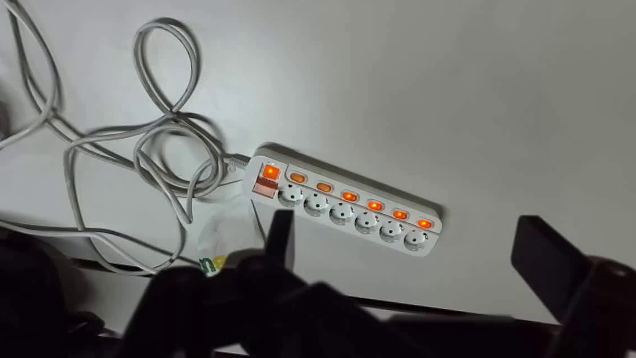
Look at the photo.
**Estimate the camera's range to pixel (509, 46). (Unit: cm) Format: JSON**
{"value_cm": 56.0}

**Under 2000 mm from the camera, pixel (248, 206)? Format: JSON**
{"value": true}

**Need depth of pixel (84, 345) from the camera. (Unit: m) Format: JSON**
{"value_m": 0.771}

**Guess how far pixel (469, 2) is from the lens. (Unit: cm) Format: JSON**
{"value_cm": 54.1}

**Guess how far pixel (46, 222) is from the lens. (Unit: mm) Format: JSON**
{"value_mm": 701}

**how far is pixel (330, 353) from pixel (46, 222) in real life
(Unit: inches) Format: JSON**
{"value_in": 30.3}

